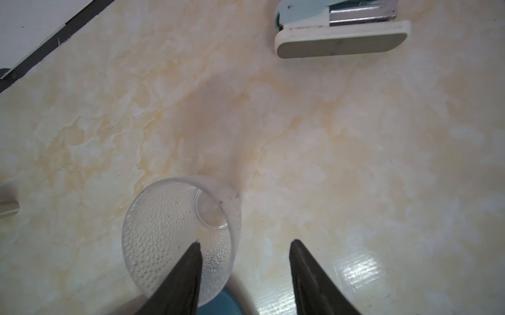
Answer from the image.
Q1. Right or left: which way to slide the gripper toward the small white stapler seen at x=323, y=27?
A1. I'd say right.

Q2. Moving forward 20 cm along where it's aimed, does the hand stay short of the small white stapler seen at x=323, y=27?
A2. No.

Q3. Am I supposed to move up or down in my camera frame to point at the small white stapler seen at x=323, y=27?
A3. Up from the camera's view.

